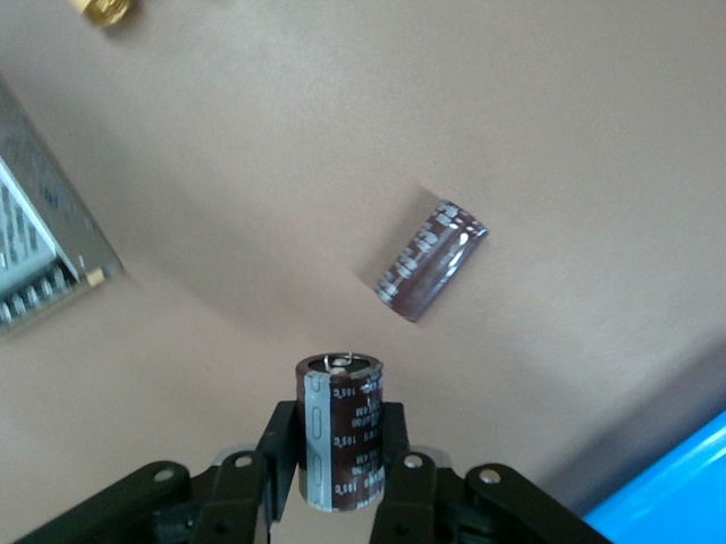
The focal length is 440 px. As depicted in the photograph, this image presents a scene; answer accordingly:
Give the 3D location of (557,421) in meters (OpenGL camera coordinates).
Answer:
(0.117, -0.088, -0.267)

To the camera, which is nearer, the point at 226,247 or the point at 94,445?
the point at 226,247

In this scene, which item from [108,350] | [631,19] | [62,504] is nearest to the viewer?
[631,19]

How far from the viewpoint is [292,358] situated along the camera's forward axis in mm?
260

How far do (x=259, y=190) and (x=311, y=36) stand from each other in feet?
0.277

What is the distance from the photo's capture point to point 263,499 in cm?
10.5

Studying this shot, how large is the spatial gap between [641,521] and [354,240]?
0.256 m

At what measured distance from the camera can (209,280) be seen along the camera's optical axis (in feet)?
0.825

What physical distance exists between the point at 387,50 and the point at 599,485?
0.289m

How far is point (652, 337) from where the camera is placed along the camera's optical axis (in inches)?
10.10

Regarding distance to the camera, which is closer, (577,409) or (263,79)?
(263,79)

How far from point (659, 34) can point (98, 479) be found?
1.358 ft

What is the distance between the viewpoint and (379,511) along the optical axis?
9.0cm

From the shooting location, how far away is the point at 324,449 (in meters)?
0.139

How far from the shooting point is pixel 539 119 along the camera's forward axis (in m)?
0.233

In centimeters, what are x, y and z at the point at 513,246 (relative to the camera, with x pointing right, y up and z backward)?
(8.2, 1.7, -24.7)

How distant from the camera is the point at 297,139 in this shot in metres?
0.236

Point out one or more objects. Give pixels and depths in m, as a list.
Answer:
- brown electrolytic capacitor (342,431): 0.138 m
